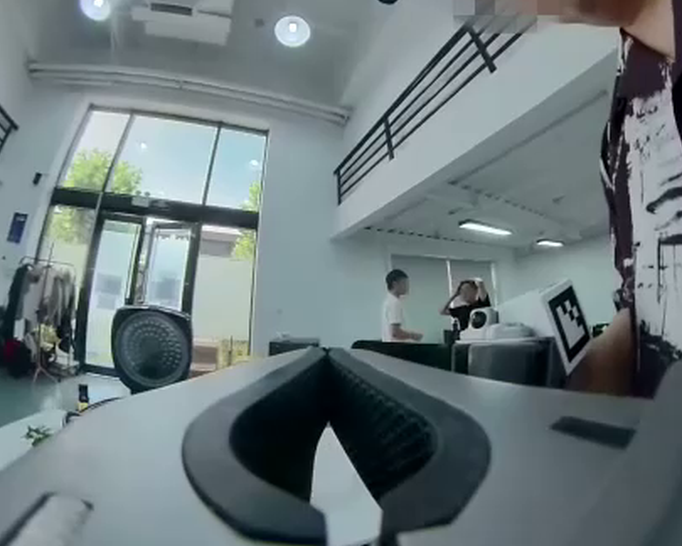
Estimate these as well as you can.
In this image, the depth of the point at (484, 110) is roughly 153 centimetres.
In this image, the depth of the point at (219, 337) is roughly 353 centimetres.
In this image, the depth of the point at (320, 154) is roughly 425 centimetres.
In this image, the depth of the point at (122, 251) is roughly 302 centimetres.
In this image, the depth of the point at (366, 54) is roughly 316 centimetres.
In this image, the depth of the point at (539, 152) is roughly 200 centimetres.
